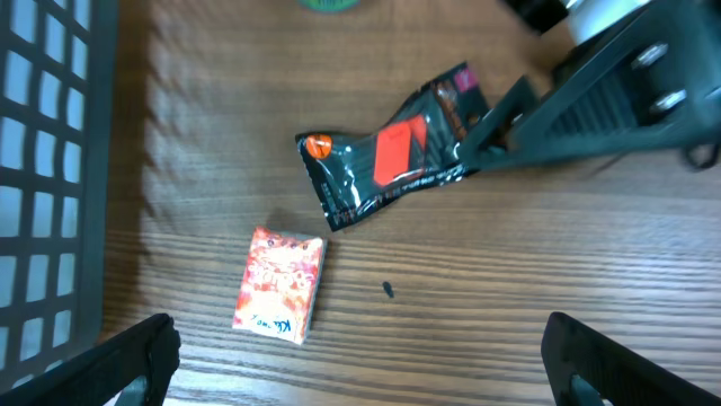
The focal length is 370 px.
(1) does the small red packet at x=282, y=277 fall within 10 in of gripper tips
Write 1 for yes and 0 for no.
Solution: 1
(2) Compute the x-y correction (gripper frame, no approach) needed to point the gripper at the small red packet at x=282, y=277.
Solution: left by 2.1 in, down by 3.2 in
